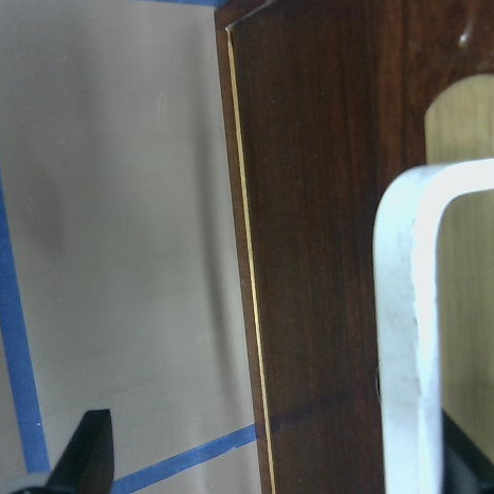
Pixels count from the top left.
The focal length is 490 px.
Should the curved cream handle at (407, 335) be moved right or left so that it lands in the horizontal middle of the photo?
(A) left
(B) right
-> A
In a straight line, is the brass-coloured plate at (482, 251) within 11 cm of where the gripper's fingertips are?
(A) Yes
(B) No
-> A
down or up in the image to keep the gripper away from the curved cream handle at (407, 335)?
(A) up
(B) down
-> B
